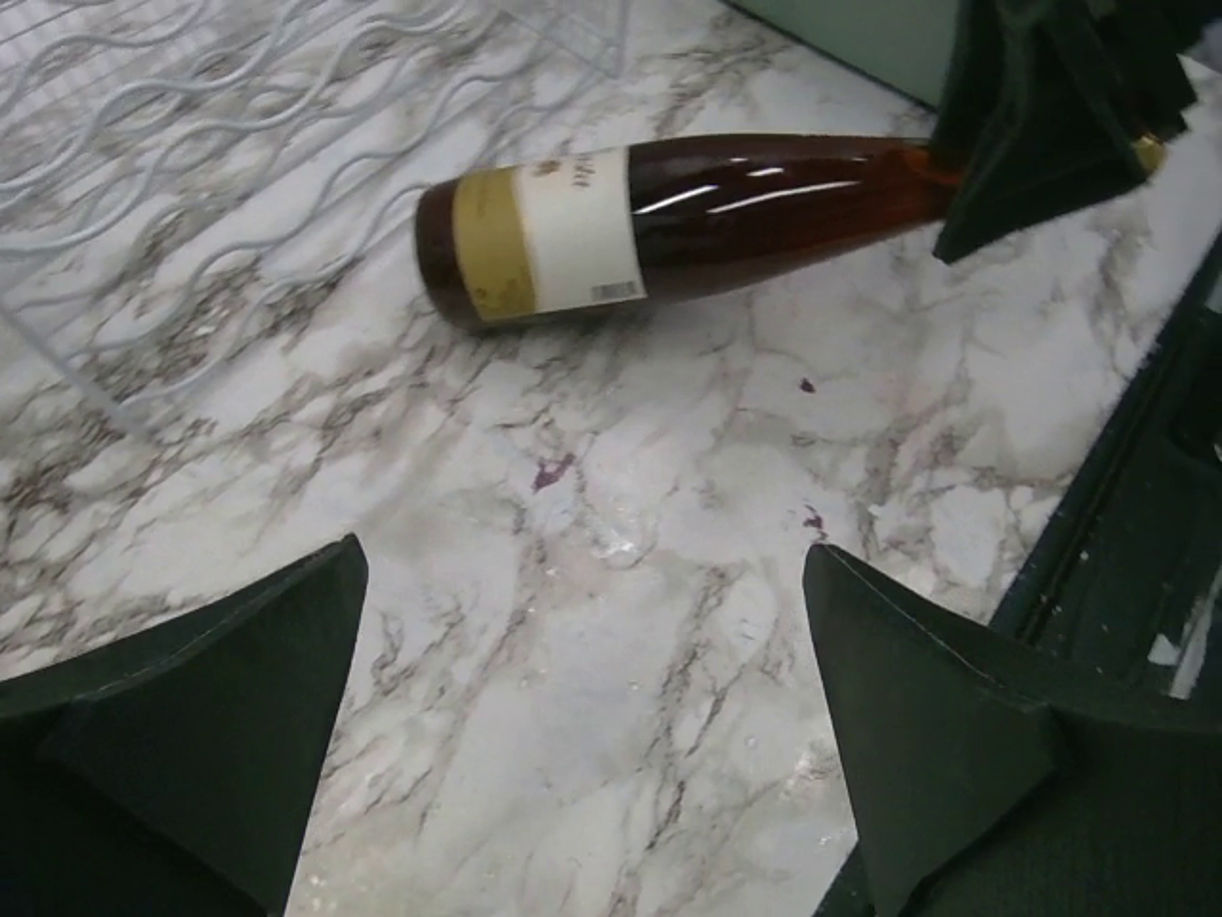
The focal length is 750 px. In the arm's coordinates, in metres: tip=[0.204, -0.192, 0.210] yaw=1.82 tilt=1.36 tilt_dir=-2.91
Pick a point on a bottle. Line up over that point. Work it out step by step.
Bottle: at (663, 220)
Where the gripper would land: (573, 724)
Gap right in the picture ≈ 0.034 m
Gap up in the picture ≈ 0.190 m
Picture right, in the arm's axes = (cos(yaw), sin(yaw)) = (cos(1.82), sin(1.82)) = (-0.247, 0.969)
Picture up, in the arm's axes = (-sin(yaw), cos(yaw)) = (-0.969, -0.247)
Move = gap right × picture right + gap up × picture up = 0.034 × (-0.247, 0.969) + 0.190 × (-0.969, -0.247) = (-0.193, -0.014) m
Target = tip + move = (0.204, -0.192) + (-0.193, -0.014) = (0.011, -0.206) m
Length of the move = √((-0.193)² + (-0.014)²) = 0.194 m
Already lined up (within 0.02 m)? 0.194 ≥ 0.02, so no
